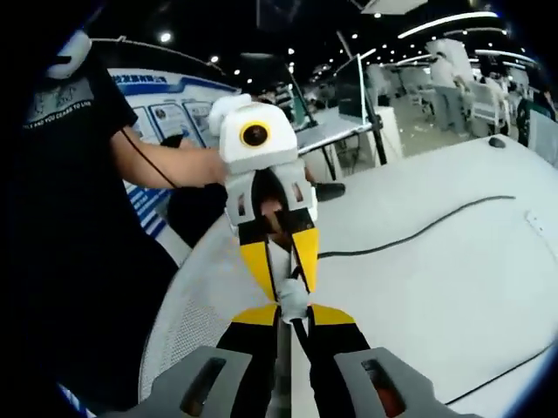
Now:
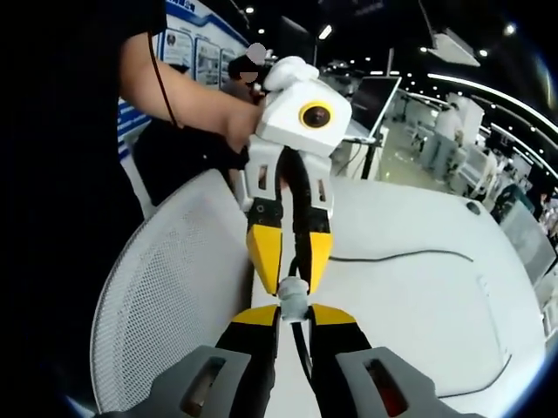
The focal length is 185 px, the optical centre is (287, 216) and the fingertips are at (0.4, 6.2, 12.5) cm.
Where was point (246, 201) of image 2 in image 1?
[233, 230]
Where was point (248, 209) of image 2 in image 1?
[237, 235]
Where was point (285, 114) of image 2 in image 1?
[233, 147]
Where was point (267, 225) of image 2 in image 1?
[252, 243]
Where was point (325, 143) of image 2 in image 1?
[283, 150]
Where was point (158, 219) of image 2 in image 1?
[189, 265]
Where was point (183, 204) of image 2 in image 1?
[208, 247]
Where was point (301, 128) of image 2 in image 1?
[250, 151]
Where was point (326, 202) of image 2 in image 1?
[304, 201]
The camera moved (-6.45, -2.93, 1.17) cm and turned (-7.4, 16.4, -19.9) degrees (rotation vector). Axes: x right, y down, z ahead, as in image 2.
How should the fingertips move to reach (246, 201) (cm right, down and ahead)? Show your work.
Same point in image 1: (233, 230)
Lens distortion: small
Corrected for the turn = (233, 230) rotated by (7.4, -16.4, 19.9) degrees = (171, 175)
Parallax in x = 171 - 246 = -75 px
Pixels from centre = 171 - 287 = -116 px
Depth = (focal length · move right - pixels from centre · move ahead) / parallax = (185 · (-6.45) - (-116) · 1.17) / (-75) = (-1193.25 - (-135.72)) / (-75) = -1057.53 / (-75) = 14.1 cm
Right of the camera = (x - centre x) · depth / focal length = (246 - 287) · 14.1 / 185 = -3.1 cm
Down from the camera = (y - centre y) · depth / focal length = (201 - 216) · 14.1 / 185 = -1.1 cm
Offset = (right, down, depth) - fingertips = (-3.1, -1.1, 14.1) - (0.4, 6.2, 12.5) = (-3.5, -7.3, 1.6) cm
Between the fingers? no
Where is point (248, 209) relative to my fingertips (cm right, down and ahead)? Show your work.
Same point in image 1: (237, 235)
Lens distortion: small
Corrected for the turn = (237, 235) rotated by (7.4, -16.4, 19.9) degrees = (175, 182)
Parallax in x = 175 - 248 = -73 px
Pixels from centre = 175 - 287 = -112 px
Depth = (focal length · move right - pixels from centre · move ahead) / parallax = (185 · (-6.45) - (-112) · 1.17) / (-73) = (-1193.25 - (-131.04)) / (-73) = -1062.21 / (-73) = 14.6 cm
Right of the camera = (x - centre x) · depth / focal length = (248 - 287) · 14.6 / 185 = -3.1 cm
Down from the camera = (y - centre y) · depth / focal length = (209 - 216) · 14.6 / 185 = -0.6 cm
Offset = (right, down, depth) - fingertips = (-3.1, -0.6, 14.6) - (0.4, 6.2, 12.5) = (-3.5, -6.8, 2.1) cm
Between the fingers? no
